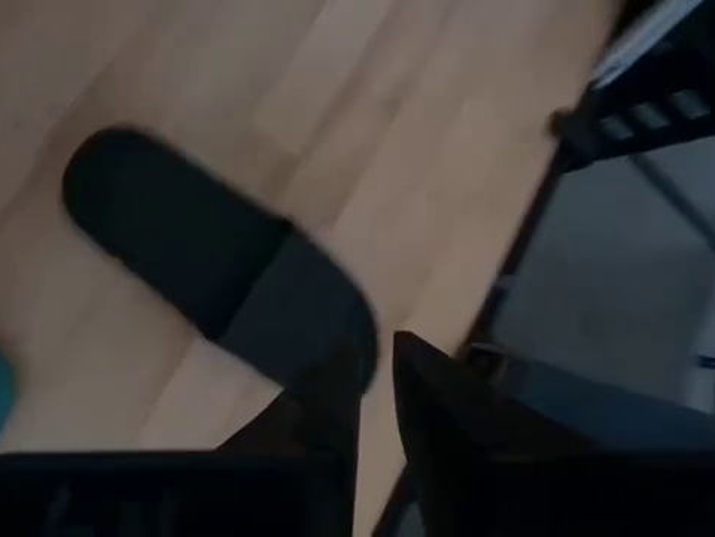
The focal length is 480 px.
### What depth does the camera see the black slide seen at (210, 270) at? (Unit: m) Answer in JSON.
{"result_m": 0.303}

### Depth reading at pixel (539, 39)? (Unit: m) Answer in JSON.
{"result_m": 0.461}

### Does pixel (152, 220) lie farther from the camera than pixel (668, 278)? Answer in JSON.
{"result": false}

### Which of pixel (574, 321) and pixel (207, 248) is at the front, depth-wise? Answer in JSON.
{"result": "pixel (207, 248)"}

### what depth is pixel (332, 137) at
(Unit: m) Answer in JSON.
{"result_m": 0.370}

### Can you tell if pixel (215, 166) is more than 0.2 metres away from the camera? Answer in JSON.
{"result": true}

